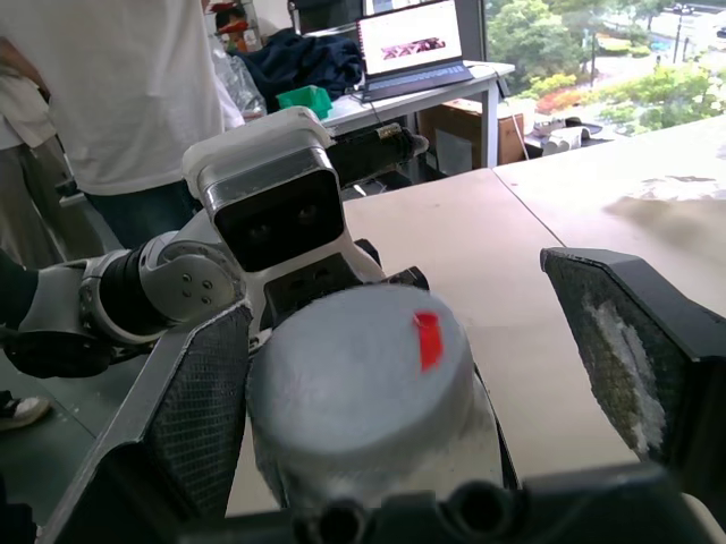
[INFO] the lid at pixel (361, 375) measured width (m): 0.05
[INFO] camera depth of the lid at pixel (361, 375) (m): 0.08
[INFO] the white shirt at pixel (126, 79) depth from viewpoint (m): 0.92
